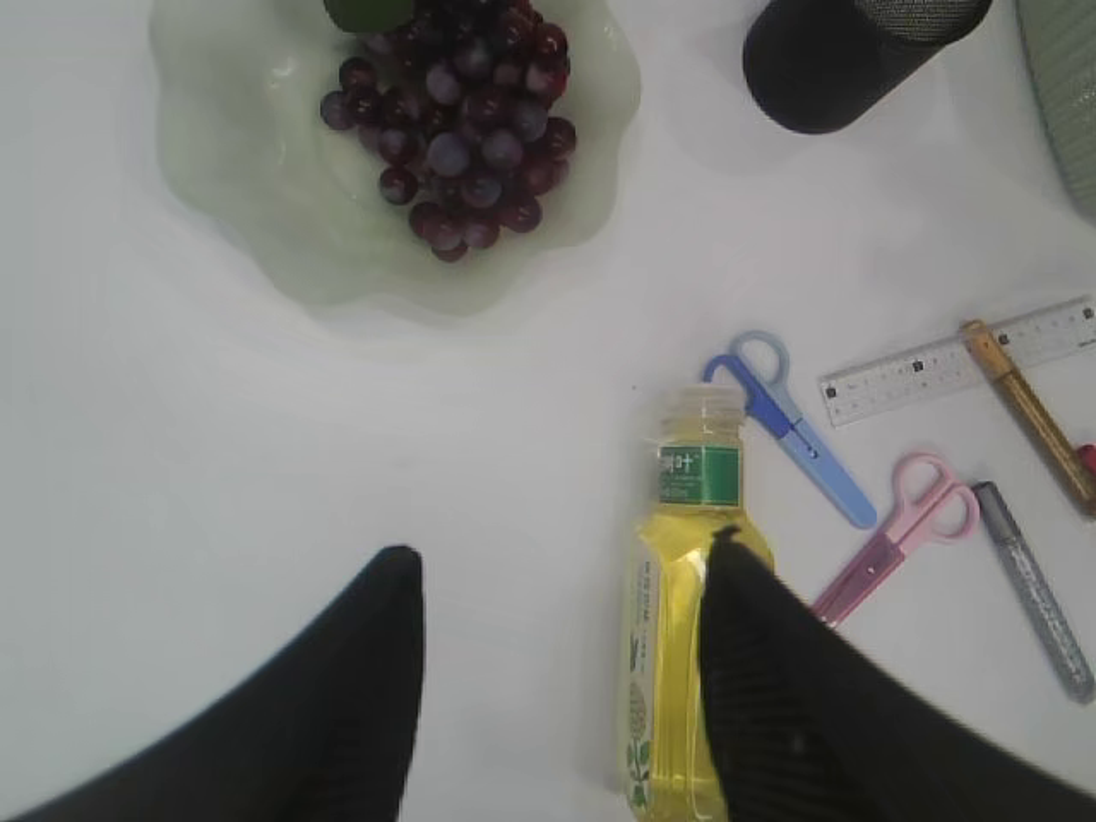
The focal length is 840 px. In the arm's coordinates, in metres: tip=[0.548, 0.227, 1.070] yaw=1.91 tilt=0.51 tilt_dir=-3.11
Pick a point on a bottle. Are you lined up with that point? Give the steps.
Bottle: pixel (672, 636)
Where the gripper would land: (452, 514)
Gap right in the image ≈ 0.097 m
Gap up in the image ≈ -0.052 m
Image right, in the arm's axes = (cos(yaw), sin(yaw)) = (cos(1.91), sin(1.91)) = (-0.333, 0.943)
Image up, in the arm's axes = (-sin(yaw), cos(yaw)) = (-0.943, -0.333)
Move = gap right × image right + gap up × image up = 0.097 × (-0.333, 0.943) + (-0.052) × (-0.943, -0.333) = (0.017, 0.109) m
Target = tip + move = (0.548, 0.227) + (0.017, 0.109) = (0.565, 0.336) m
Length of the move = √(0.017² + 0.109²) = 0.110 m
Lined up (within 0.02 m)? 0.110 ≥ 0.02, so no
